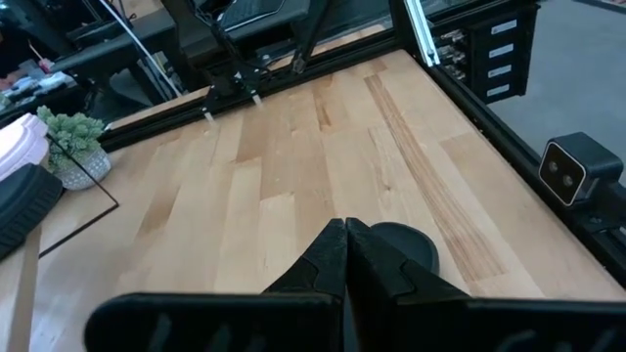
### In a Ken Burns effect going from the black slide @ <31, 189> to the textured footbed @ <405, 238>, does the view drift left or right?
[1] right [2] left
1

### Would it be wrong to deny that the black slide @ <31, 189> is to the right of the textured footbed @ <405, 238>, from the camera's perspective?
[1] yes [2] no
2

